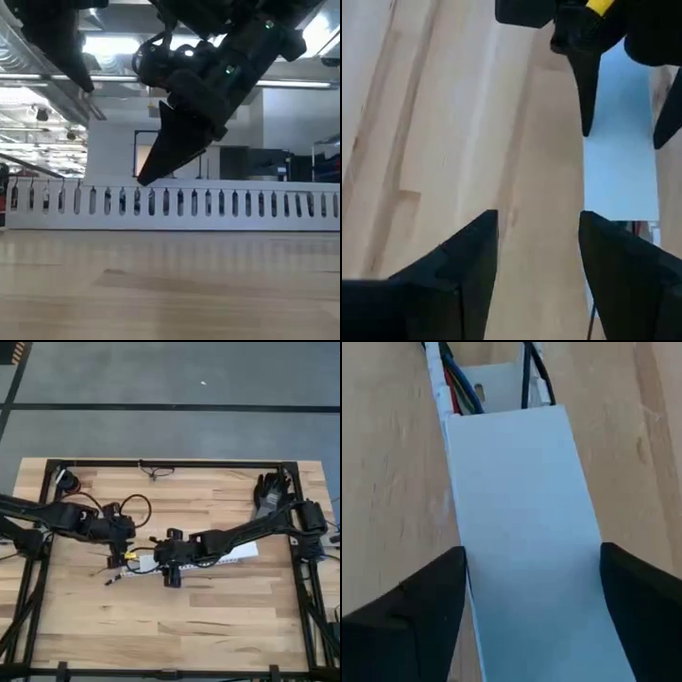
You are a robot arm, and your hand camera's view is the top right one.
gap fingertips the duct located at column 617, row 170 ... 5.8 inches
